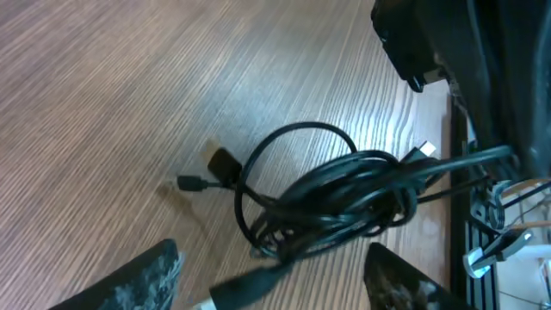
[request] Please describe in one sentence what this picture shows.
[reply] The picture shows a tangled bundle of black cables with plugs on their ends above a brown wood-grain surface, with dark gripper parts visible at the edges.
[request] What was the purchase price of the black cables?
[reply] The photo cannot show that.
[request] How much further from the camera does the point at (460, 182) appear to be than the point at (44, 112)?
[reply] 17.6 cm
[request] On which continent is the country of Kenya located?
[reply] Africa.
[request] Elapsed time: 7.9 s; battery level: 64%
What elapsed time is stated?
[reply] The stated elapsed time is 7.9 s.
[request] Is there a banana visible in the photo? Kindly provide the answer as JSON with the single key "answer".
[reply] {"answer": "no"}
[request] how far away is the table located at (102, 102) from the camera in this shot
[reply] 22.3 cm
